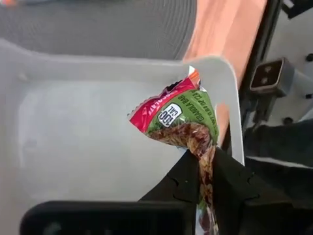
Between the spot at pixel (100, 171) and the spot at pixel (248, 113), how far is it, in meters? about 0.209 m
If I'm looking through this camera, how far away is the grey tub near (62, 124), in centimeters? about 20.5 cm
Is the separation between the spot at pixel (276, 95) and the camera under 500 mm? yes
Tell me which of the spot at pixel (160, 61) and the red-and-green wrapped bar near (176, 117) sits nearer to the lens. the red-and-green wrapped bar near (176, 117)
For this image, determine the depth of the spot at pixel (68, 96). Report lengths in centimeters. about 21.0 cm
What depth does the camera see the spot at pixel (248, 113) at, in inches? about 11.4 in
